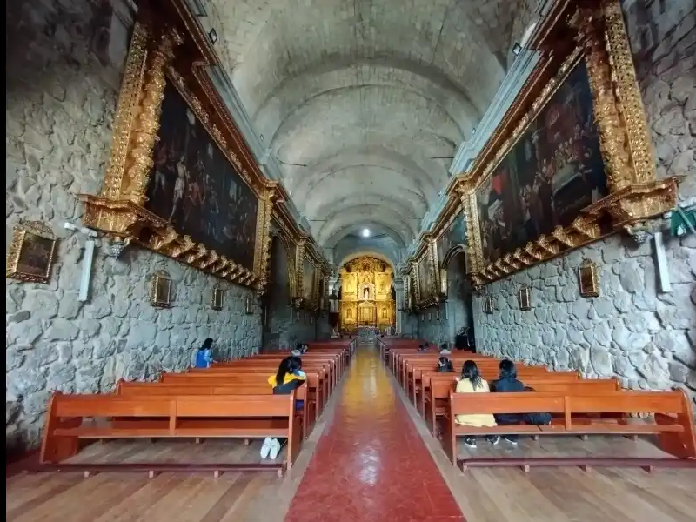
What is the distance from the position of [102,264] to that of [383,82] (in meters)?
9.18

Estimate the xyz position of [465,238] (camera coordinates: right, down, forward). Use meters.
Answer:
(3.76, -0.71, 11.35)

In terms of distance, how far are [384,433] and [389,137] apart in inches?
460

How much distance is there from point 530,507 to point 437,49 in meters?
9.43

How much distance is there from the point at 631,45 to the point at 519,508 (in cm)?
530

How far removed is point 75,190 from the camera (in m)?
4.11

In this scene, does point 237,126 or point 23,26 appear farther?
point 237,126

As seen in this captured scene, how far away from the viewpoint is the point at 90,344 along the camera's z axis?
4258 mm

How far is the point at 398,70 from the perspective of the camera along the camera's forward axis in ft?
33.4

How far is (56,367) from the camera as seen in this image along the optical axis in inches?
149

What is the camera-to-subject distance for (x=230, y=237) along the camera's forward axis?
850 centimetres

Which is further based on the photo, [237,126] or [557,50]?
[237,126]

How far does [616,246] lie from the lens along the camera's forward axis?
4.69m

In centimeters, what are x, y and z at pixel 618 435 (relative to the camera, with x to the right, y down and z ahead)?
(312, 201, 409)

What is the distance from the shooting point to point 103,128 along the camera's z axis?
14.9 feet

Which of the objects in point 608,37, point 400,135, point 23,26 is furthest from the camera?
point 400,135

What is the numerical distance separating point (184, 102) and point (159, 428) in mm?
5425

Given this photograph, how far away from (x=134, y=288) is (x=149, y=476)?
2.78 meters

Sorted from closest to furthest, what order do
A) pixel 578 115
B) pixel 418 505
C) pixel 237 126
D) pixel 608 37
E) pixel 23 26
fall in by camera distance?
1. pixel 418 505
2. pixel 23 26
3. pixel 608 37
4. pixel 578 115
5. pixel 237 126

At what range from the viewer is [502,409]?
11.1ft

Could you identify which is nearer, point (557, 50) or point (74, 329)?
point (74, 329)

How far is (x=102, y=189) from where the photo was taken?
4472mm

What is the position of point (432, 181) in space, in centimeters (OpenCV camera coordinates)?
(359, -336, 1509)
